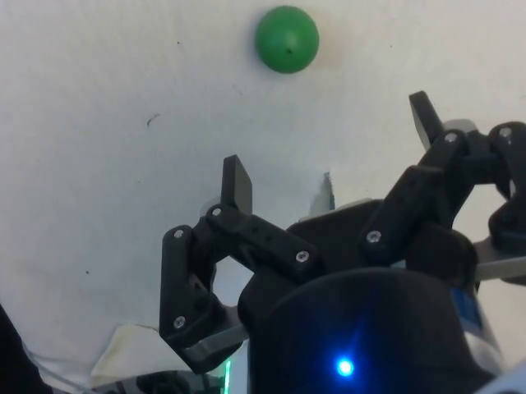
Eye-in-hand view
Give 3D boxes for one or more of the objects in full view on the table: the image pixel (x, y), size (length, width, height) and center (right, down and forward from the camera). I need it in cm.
- green ball: [287, 39], [4.0, 3.8, 3.9], [1.7, -11.2, 34.8] cm

